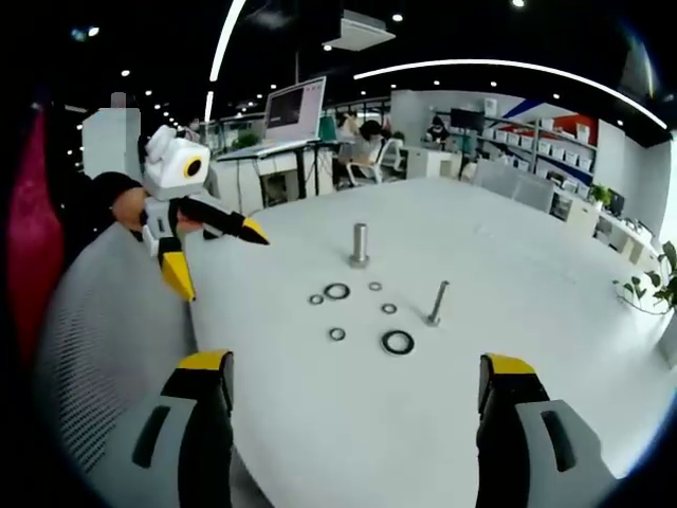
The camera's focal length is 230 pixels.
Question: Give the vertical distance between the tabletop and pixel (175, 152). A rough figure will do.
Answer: Pixel (175, 152) is 20 cm above the tabletop.

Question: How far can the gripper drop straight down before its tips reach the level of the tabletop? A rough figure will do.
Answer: To bring its tips level with the tabletop, the hand must descend 7 cm.

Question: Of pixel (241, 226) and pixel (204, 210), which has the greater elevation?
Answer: The one that's higher is pixel (204, 210).

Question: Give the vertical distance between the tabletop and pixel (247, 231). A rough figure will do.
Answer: Measured up from the tabletop, pixel (247, 231) is at 8 cm.

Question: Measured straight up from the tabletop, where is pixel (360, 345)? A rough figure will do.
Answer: Relative to the tabletop, the height of pixel (360, 345) is 0 cm.

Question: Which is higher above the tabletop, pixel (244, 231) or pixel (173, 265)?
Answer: The one that's higher is pixel (173, 265).

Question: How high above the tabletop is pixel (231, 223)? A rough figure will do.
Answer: Measured up from the tabletop, pixel (231, 223) is at 9 cm.

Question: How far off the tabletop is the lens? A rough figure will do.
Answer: The lens's height over the tabletop is 19 cm.

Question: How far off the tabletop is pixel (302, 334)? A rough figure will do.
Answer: Pixel (302, 334) is 0 cm above the tabletop.

